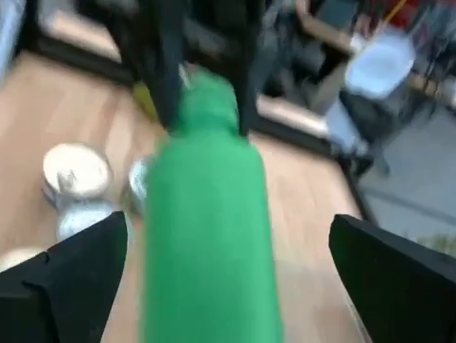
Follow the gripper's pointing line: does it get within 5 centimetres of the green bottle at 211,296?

yes

